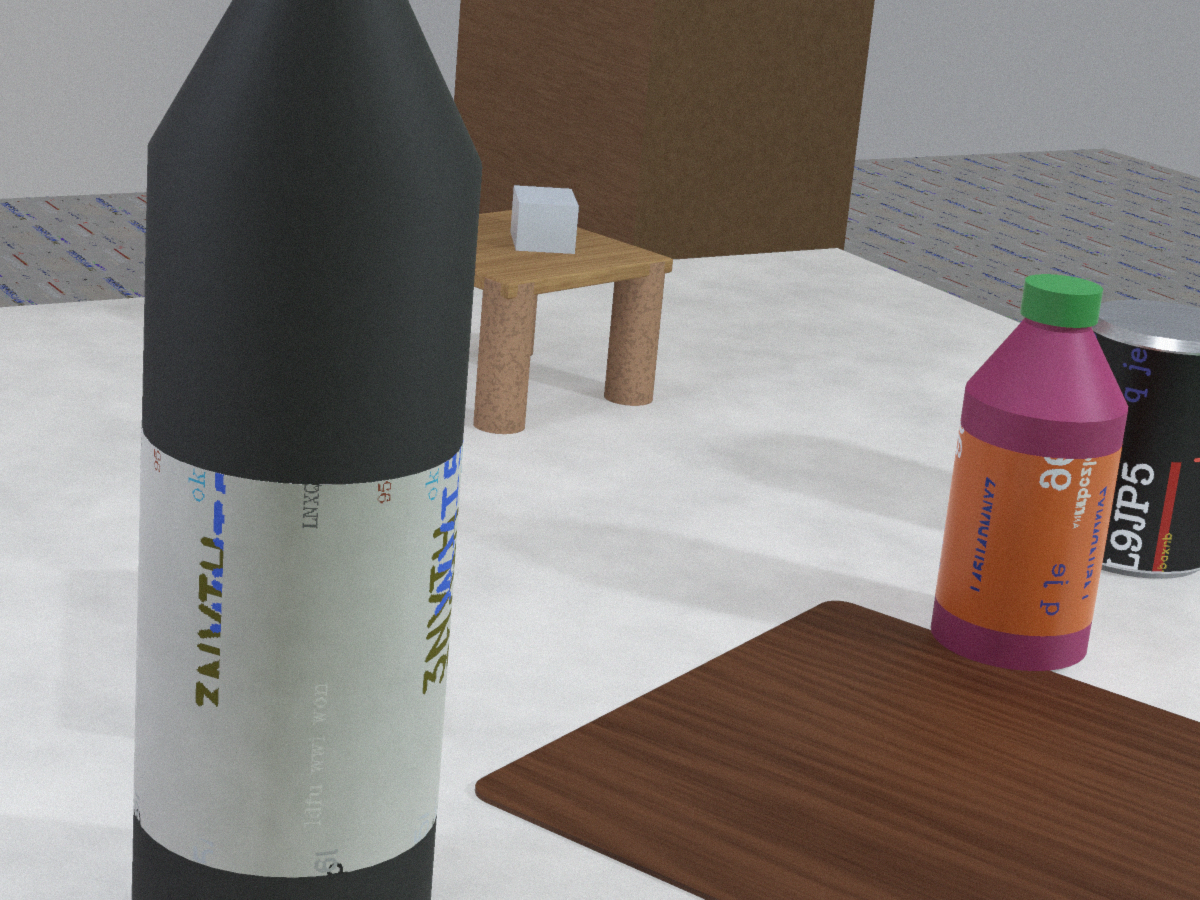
**Question:** Would you say the block at (544, 219) lies more than 2600 millimeters from where the camera is?
**Answer:** Nope.

**Question:** What distance is the can at (1155, 437) from the camera at?
**Answer:** 986 millimeters.

**Question:** Pixel (1066, 516) is it farther from camera than pixel (308, 610)?
**Answer:** Yep.

**Question:** Can you measure pixel (332, 463) to the can at (1155, 437)?
**Answer:** 505 millimeters.

**Question:** Depth ordering question: pixel (1097, 300) in front of pixel (255, 94) relative to the camera?
**Answer:** Nope.

